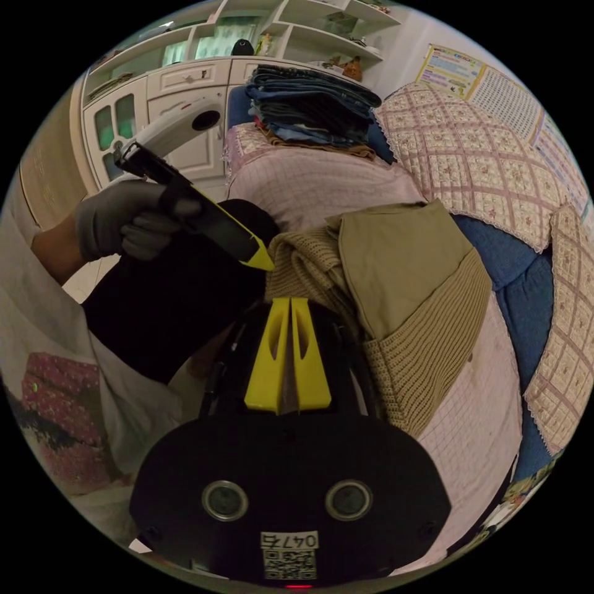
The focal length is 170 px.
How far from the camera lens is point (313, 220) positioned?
0.239 m

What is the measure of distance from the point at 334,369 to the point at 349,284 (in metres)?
0.089

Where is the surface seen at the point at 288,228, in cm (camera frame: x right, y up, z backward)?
(-1.5, 10.8, -24.8)

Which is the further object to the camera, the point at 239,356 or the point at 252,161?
the point at 252,161

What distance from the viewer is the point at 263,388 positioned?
6.3 centimetres

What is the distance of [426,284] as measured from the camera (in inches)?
6.49

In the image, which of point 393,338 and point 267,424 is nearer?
point 267,424

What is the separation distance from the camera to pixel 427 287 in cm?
16.3

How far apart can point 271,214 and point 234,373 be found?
0.883 ft

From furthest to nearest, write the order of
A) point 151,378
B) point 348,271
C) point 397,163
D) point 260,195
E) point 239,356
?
point 397,163
point 260,195
point 151,378
point 348,271
point 239,356

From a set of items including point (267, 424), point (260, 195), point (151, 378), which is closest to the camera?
point (267, 424)

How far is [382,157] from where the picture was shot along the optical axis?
50.8 centimetres

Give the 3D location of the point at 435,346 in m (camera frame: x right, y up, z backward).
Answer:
(0.132, -0.044, -0.132)

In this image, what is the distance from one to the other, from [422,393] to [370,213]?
0.202 m

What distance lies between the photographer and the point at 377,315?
0.441 feet

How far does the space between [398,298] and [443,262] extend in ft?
0.434

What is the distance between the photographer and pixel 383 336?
0.126 m

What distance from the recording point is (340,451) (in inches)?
1.55

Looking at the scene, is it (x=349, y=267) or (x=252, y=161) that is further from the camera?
(x=252, y=161)

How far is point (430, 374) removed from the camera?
0.118 m

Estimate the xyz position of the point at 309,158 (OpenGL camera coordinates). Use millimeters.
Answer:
(28, 342, -335)

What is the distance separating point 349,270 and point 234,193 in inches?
14.52

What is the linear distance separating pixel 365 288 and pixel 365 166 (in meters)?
0.468
